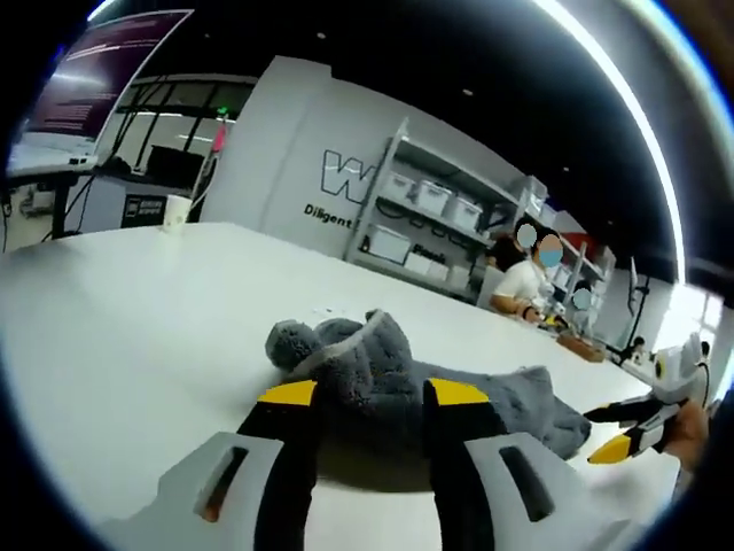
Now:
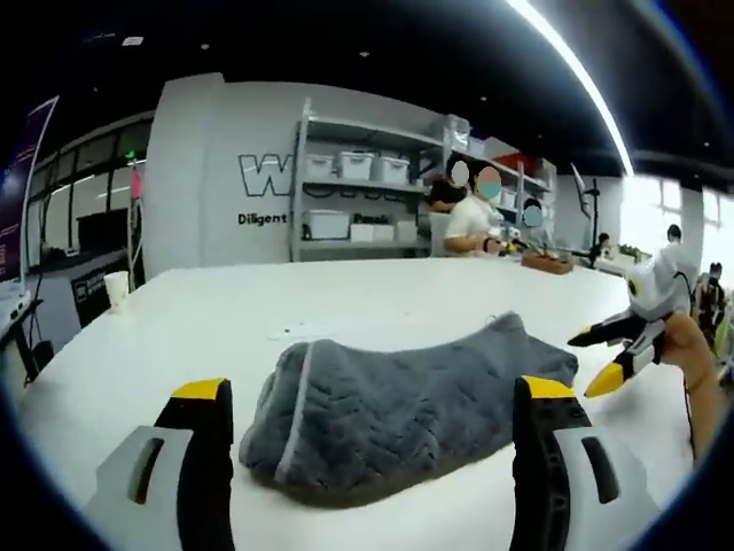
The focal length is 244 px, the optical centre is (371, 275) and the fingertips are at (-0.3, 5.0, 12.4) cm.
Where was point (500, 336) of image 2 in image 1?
[528, 383]
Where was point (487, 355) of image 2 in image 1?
[516, 392]
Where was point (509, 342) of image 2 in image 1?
[536, 390]
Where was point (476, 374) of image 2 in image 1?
[503, 402]
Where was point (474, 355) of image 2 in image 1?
[503, 387]
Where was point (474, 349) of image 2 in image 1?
[504, 383]
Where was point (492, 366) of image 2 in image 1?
[519, 402]
